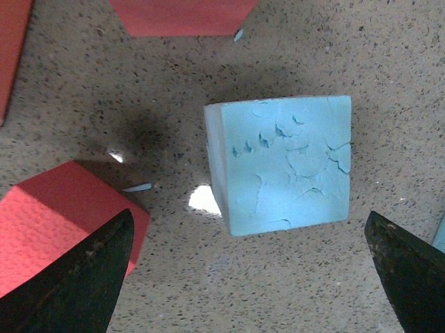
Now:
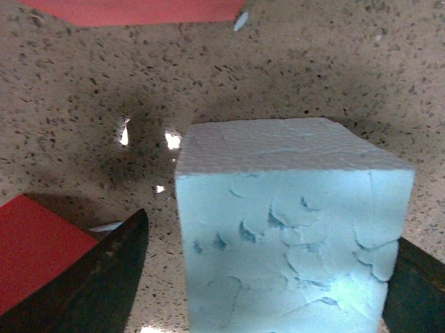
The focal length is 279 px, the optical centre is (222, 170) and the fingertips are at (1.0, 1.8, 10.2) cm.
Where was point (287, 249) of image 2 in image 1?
[287, 152]
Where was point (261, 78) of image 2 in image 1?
[252, 73]
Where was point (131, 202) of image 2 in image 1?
[157, 167]
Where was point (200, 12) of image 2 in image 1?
[214, 27]
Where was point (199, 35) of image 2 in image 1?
[210, 44]
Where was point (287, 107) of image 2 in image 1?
[271, 93]
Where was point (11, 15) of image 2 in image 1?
[83, 28]
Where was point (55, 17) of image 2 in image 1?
[116, 28]
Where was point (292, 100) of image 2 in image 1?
[274, 88]
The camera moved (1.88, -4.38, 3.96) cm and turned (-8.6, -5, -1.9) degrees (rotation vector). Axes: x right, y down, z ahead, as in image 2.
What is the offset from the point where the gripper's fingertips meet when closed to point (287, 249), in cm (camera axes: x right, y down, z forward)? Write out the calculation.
Same point in image 1: (287, 152)
Lens distortion: small
Without the rotation = (287, 152) rotated by (8.6, 5, 1.9) degrees = (316, 111)
Disparity in y = 111 - 249 = -138 px
Pixels from centre = 111 - 170 = -59 px
Depth = (focal length * move down - pixels from centre * move ahead) / disparity = (279 * (-4.38) - (-59) * 3.96) / (-138) = (-1222.02 - (-233.64)) / (-138) = -988.38 / (-138) = 7.2 cm
Right of the camera = (x - centre x) * depth / focal length = (287 - 222) * 7.2 / 279 = 1.7 cm
Down from the camera = (y - centre y) * depth / focal length = (249 - 170) * 7.2 / 279 = 2.0 cm
Offset = (right, down, depth) - fingertips = (1.7, 2.0, 7.2) - (1.0, 1.8, 10.2) = (0.7, 0.2, -3.0) cm
Would the fingertips close on that exact spot? maybe
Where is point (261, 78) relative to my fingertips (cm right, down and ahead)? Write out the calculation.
Same point in image 1: (252, 73)
Lens distortion: small
Without the rotation = (252, 73) rotated by (8.6, 5, 1.9) degrees = (284, 23)
Disparity in y = 23 - 78 = -55 px
Pixels from centre = 23 - 170 = -147 px
Depth = (focal length * move down - pixels from centre * move ahead) / disparity = (279 * (-4.38) - (-147) * 3.96) / (-55) = (-1222.02 - (-582.12)) / (-55) = -639.9 / (-55) = 11.6 cm
Right of the camera = (x - centre x) * depth / focal length = (261 - 222) * 11.6 / 279 = 1.6 cm
Down from the camera = (y - centre y) * depth / focal length = (78 - 170) * 11.6 / 279 = -3.8 cm
Offset = (right, down, depth) - fingertips = (1.6, -3.8, 11.6) - (1.0, 1.8, 10.2) = (0.6, -5.6, 1.4) cm
Would the fingertips close on that exact spot? no
